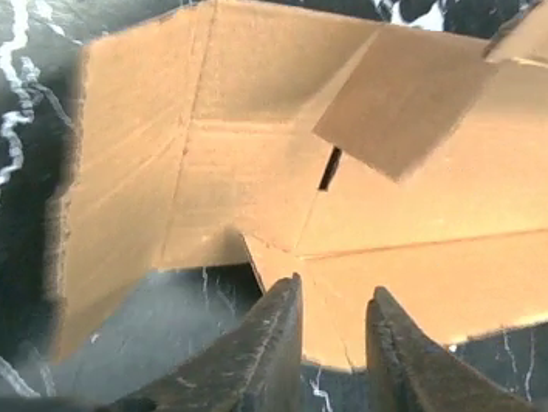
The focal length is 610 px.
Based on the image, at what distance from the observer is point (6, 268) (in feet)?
0.584

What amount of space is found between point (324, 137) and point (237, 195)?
3.4 centimetres

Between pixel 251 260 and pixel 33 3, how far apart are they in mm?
96

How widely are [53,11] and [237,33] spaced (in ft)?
0.181

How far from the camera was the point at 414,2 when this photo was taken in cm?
23.4

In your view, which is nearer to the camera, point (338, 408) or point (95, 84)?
point (95, 84)

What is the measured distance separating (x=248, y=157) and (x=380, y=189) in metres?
0.060

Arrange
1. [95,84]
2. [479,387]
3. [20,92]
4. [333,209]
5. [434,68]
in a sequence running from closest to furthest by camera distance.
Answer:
[479,387] → [95,84] → [434,68] → [20,92] → [333,209]

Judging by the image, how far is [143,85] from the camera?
0.143 meters

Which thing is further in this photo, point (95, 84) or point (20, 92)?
point (20, 92)

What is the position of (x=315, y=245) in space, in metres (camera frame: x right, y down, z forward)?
(0.015, 0.014, 0.222)

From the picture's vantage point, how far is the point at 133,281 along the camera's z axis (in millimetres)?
192

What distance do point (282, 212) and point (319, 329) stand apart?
0.040 metres

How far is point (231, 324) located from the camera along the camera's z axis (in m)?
0.216

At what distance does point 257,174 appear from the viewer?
190 mm

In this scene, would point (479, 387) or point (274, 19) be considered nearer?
point (479, 387)

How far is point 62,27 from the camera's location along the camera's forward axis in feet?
0.575

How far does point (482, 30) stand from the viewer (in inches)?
10.02

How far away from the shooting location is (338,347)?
7.50 inches

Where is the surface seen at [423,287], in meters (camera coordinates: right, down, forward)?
(0.059, 0.032, 0.236)

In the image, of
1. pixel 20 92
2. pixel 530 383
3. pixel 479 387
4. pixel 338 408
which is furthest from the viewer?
pixel 530 383

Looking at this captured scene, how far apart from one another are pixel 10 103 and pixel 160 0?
5.2 centimetres

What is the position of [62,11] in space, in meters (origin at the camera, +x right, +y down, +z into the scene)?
(-0.058, -0.053, 0.175)
